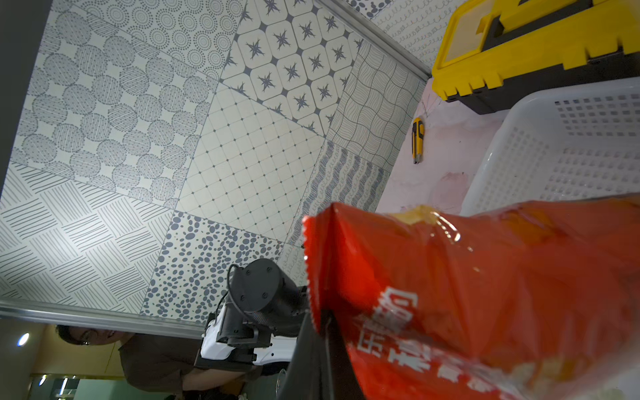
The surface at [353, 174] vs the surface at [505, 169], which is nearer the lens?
the surface at [505, 169]
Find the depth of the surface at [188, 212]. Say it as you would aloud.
sixty-four centimetres
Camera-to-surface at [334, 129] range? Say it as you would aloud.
seventy-three centimetres
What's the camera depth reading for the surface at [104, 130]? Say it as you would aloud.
fifty-four centimetres
